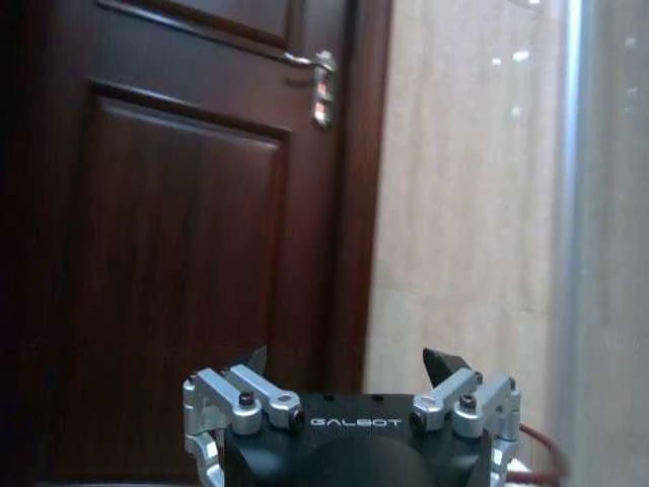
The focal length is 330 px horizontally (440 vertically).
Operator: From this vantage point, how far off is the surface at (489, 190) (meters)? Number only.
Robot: 0.799
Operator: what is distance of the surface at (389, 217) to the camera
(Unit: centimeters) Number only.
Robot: 74.0
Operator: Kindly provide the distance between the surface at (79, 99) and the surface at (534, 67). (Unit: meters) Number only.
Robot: 1.076
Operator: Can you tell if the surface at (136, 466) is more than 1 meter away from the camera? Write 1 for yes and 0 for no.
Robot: 0
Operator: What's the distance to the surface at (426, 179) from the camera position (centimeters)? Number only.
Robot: 76.5
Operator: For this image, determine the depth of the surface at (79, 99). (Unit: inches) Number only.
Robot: 27.2
